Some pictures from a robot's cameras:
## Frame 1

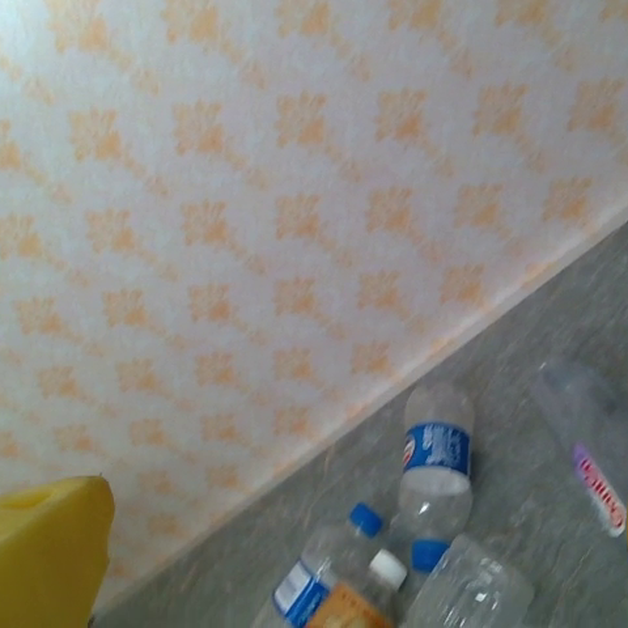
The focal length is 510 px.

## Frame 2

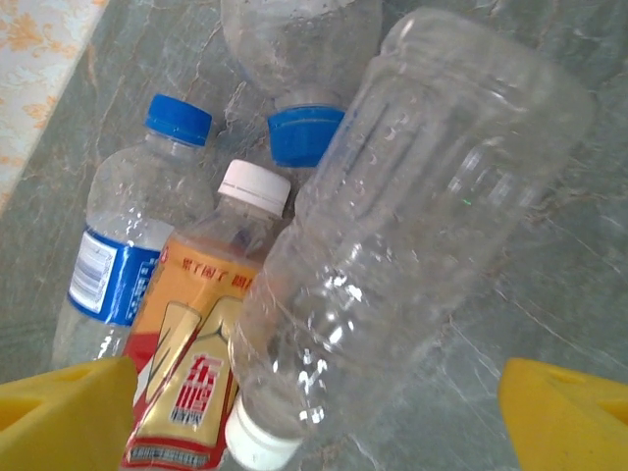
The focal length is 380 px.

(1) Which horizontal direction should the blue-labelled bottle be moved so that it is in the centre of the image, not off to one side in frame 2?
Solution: right
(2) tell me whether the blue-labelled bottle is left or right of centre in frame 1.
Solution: right
